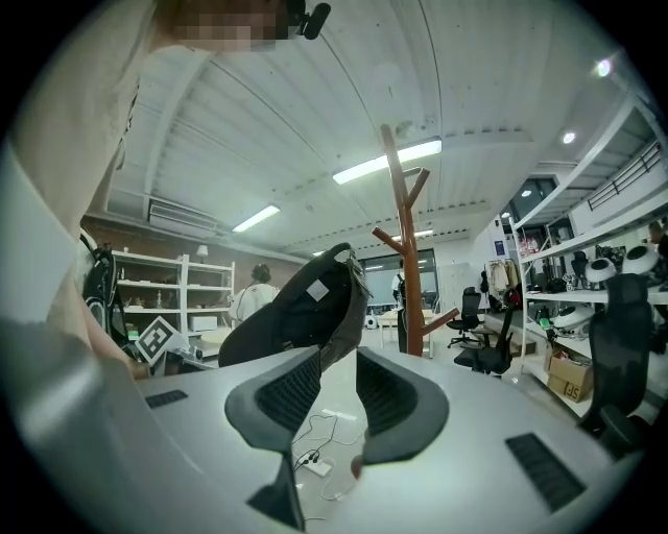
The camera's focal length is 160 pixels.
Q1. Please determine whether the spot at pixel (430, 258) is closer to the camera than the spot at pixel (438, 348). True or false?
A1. False

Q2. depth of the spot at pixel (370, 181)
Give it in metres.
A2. 2.20

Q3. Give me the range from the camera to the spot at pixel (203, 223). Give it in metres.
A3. 2.48

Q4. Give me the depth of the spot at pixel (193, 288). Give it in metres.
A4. 2.31

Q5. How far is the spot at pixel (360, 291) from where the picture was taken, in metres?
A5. 0.20

